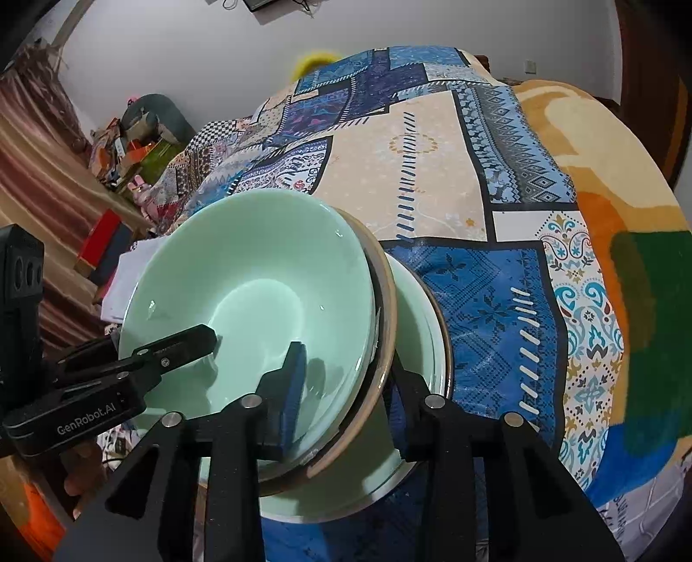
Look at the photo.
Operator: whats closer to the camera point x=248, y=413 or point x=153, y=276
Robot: point x=248, y=413
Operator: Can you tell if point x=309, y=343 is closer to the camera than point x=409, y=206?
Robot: Yes.
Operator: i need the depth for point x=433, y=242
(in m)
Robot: 0.179
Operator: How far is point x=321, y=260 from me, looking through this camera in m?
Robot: 0.127
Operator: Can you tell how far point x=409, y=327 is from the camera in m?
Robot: 0.133
